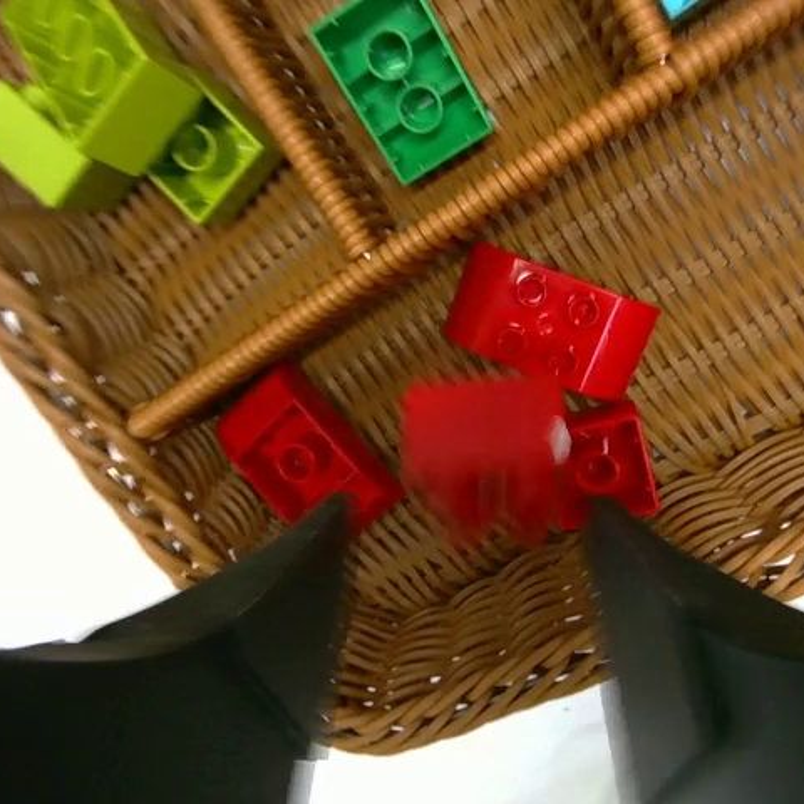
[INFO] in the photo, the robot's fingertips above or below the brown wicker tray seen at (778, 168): below
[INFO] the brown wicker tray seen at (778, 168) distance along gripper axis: 101 millimeters
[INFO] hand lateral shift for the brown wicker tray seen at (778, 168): 93 millimeters right
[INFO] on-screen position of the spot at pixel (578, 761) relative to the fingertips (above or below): below
